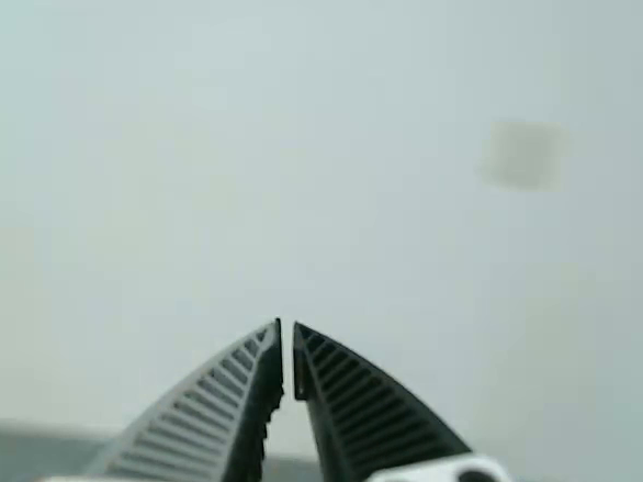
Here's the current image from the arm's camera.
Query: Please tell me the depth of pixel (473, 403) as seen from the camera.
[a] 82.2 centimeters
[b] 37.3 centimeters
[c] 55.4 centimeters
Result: [c]
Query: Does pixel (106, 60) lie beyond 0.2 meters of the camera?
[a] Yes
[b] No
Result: [a]
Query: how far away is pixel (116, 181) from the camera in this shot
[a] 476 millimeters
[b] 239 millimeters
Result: [a]
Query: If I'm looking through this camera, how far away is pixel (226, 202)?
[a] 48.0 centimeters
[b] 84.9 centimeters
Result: [a]
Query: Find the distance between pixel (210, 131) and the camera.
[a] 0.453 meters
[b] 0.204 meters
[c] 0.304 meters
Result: [a]
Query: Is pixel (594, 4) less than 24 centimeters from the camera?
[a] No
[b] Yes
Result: [a]
